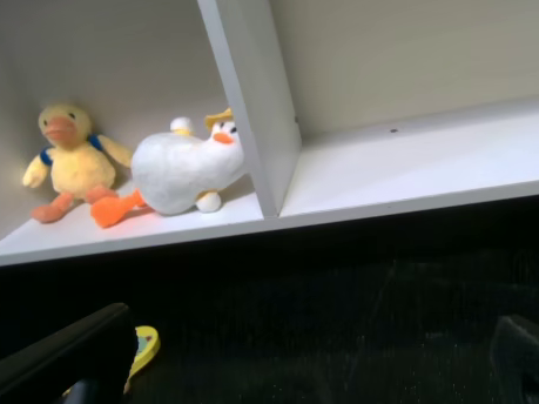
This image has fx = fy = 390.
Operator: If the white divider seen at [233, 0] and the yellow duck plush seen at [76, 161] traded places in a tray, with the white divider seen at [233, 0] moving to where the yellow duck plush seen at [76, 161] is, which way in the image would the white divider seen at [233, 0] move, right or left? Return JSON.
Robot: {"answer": "left"}
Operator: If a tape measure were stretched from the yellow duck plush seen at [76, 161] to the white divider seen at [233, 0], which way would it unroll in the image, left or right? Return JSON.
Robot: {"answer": "right"}
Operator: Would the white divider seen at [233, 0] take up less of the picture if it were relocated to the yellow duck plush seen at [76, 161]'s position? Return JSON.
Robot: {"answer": "yes"}
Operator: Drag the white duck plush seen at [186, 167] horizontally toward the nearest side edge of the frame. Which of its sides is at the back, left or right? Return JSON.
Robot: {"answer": "right"}
